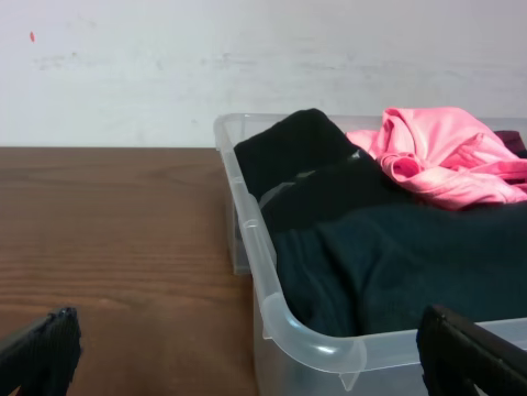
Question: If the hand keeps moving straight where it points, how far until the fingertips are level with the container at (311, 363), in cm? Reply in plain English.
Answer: I'd say 2.4 cm.

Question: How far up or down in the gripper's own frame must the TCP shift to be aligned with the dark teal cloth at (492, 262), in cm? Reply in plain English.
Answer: It's 4.7 cm down in the gripper's frame.

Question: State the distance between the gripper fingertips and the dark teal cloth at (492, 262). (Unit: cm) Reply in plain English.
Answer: 17.5 cm.

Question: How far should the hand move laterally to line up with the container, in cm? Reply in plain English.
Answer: Estimate: 2.7 cm right.

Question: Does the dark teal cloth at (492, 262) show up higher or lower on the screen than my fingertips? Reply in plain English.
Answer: In the camera image, the dark teal cloth at (492, 262) appears higher than the fingertips.

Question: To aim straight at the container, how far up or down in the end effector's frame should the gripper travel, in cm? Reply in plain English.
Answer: 4.5 cm down.

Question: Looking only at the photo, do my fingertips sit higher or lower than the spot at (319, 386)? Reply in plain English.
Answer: The fingertips are higher in the photo.

